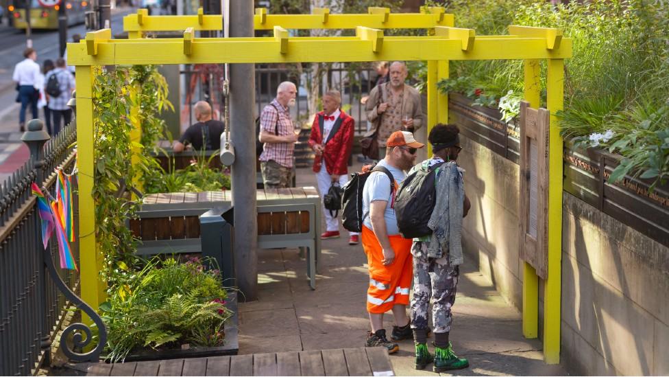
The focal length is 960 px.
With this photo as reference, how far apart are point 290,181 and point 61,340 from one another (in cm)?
451

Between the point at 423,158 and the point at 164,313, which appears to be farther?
the point at 423,158

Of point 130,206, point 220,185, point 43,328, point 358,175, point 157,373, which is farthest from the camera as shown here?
point 220,185

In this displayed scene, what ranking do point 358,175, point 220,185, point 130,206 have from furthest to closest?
point 220,185 → point 130,206 → point 358,175

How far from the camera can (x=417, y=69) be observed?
12.5 metres

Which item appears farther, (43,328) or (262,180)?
(262,180)

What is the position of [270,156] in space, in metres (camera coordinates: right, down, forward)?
(-0.66, -0.32, 9.87)

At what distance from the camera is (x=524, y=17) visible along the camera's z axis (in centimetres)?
896

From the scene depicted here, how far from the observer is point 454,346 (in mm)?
7035

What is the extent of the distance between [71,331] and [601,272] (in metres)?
3.28

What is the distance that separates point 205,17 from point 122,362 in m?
4.87

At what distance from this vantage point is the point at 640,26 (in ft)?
22.7

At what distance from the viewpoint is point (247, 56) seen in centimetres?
632

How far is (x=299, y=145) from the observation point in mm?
15117

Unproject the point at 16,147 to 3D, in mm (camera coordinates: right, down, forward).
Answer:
(-6433, -831, 19438)

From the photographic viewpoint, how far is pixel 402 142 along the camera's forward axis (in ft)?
21.7

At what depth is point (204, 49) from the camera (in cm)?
628

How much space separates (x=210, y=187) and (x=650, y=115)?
5.60 m

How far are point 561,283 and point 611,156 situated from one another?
1.38m

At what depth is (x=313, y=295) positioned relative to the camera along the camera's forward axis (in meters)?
8.48

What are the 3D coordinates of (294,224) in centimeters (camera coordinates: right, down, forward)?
(-36, 33, 874)

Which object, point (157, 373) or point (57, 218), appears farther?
point (57, 218)

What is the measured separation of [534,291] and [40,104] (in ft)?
52.2
